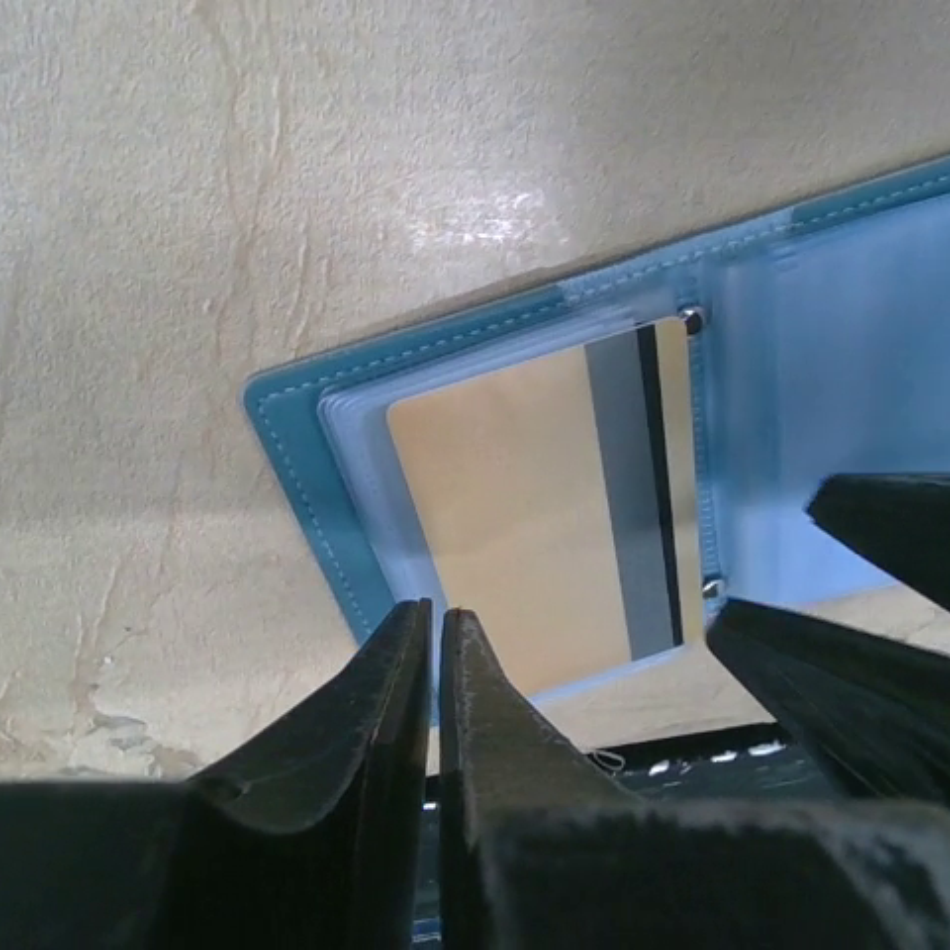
The distance from the fingertips to the tan credit card is 3.7 centimetres.
